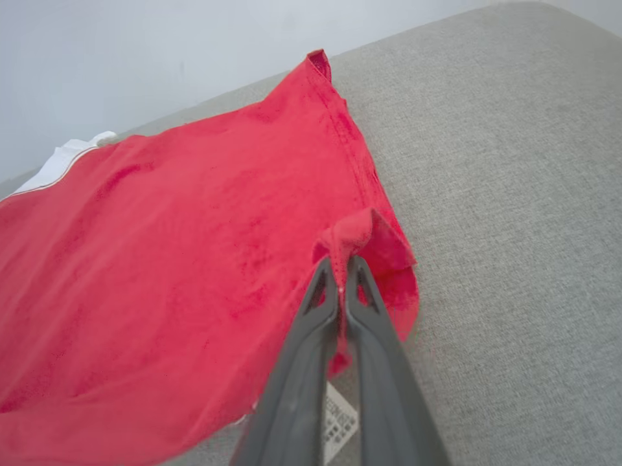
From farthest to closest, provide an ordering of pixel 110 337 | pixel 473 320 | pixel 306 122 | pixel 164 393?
pixel 306 122, pixel 110 337, pixel 164 393, pixel 473 320

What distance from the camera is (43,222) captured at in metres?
0.306

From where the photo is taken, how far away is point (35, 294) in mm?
247

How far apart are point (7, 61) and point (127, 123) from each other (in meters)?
0.168

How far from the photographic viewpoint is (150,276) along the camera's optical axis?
22.1 cm

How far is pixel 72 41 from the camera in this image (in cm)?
50.1

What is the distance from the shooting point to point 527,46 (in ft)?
0.916

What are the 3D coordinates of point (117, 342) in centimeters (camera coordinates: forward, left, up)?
(20.0, 11.6, -6.6)

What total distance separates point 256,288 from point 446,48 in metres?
0.301

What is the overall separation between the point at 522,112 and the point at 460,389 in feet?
0.675

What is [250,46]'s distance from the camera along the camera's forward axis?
1.713ft

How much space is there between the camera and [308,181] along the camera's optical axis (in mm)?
237

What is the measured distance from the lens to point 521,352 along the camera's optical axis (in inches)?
5.42

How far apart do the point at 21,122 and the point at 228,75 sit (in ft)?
1.155

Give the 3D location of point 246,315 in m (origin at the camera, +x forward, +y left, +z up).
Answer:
(0.185, 0.037, -0.047)

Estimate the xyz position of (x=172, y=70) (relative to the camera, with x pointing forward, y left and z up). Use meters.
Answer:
(0.541, 0.215, 0.253)

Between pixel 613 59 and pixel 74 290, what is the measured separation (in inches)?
18.12

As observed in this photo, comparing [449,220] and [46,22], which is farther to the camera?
[46,22]

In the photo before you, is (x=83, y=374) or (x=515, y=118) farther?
(x=515, y=118)

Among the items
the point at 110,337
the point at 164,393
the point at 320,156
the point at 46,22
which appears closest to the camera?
the point at 164,393

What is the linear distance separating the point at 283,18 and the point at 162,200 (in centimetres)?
38.4

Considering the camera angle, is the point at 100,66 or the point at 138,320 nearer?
the point at 138,320

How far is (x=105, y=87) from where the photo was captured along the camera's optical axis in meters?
0.551
